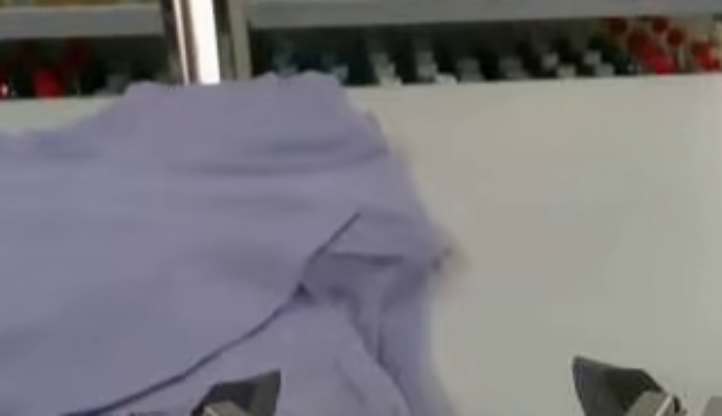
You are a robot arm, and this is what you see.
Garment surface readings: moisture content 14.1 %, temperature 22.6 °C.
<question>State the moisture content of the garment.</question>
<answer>14.1 %</answer>
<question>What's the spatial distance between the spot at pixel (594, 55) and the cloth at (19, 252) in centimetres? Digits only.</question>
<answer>106.5</answer>
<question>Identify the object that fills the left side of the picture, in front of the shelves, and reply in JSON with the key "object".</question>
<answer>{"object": "crumpled lavender garment"}</answer>
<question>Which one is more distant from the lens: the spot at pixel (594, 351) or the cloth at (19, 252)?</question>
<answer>cloth at (19, 252)</answer>
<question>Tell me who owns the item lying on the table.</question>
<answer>The photo can't show who owns it.</answer>
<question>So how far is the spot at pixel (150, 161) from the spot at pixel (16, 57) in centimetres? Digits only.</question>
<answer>88.9</answer>
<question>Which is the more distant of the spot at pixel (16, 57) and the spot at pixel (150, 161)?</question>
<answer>spot at pixel (16, 57)</answer>
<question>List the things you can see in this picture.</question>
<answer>A crumpled lavender garment on a white table, two dark gripper tips, a shiny metal post, and shelves holding blurry red, dark and whitish items.</answer>
